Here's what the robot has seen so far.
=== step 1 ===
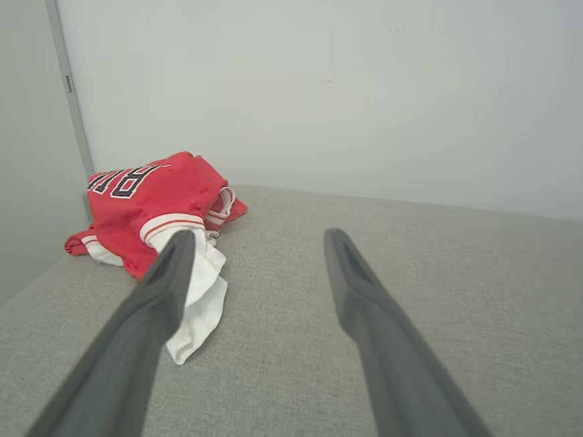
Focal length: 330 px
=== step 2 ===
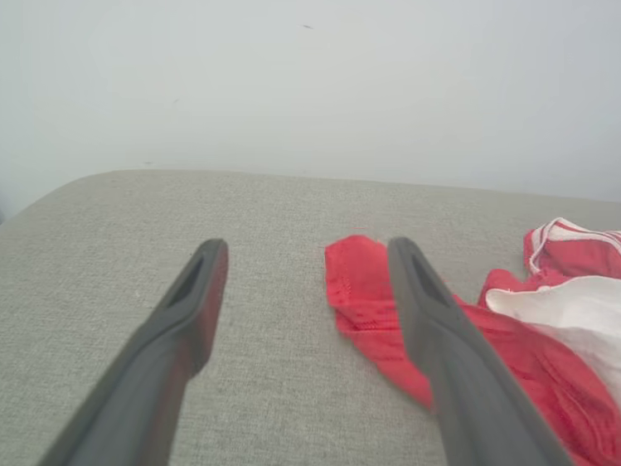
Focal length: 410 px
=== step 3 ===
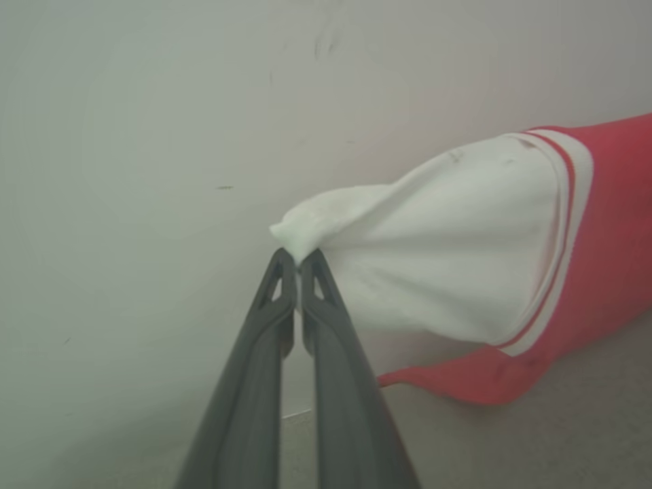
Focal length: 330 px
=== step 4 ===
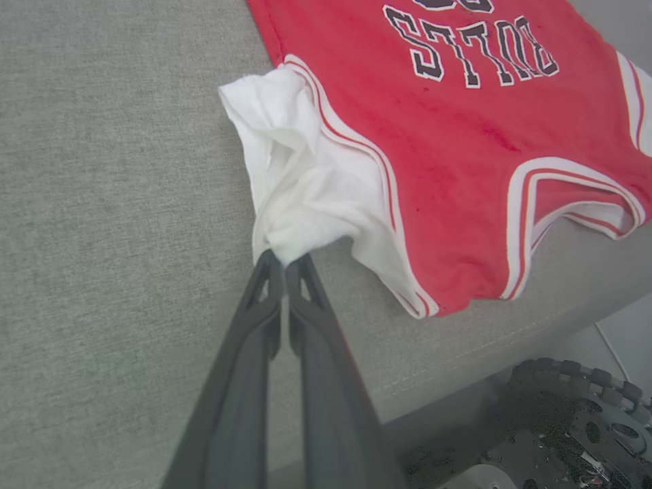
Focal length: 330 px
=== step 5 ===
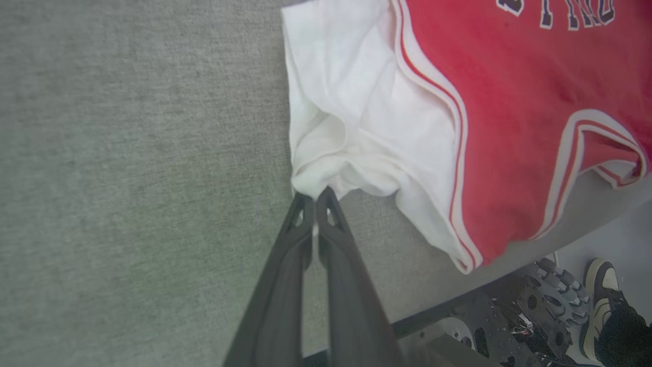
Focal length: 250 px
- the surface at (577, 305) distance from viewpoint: 409 mm
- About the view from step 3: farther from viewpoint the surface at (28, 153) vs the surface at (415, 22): the surface at (415, 22)
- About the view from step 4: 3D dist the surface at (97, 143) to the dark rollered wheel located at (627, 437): 646 mm
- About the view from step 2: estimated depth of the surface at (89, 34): 600 mm
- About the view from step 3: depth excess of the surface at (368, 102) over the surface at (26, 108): 83 mm
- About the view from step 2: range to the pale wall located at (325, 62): 588 mm
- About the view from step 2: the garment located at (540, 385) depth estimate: 212 mm
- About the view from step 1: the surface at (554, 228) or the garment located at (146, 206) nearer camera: the garment located at (146, 206)
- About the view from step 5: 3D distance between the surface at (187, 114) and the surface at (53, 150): 50 mm
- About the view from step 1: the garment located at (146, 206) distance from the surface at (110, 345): 292 mm
